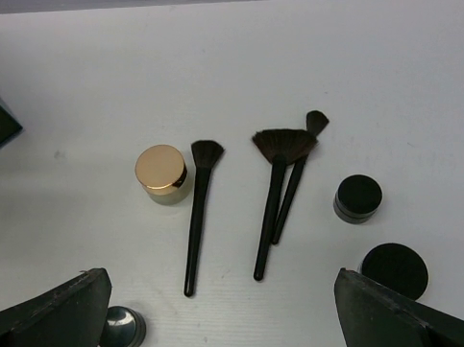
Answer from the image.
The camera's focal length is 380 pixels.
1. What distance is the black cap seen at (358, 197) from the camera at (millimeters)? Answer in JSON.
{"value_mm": 389}
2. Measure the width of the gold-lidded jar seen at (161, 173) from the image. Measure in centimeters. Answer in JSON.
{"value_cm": 5.1}
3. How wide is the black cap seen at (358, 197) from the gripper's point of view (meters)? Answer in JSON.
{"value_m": 0.042}
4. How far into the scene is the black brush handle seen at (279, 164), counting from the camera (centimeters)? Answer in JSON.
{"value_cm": 43.7}
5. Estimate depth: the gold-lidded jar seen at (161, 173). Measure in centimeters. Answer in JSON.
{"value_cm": 41.1}
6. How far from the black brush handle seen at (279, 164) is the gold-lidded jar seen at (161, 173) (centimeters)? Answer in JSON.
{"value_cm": 13.5}
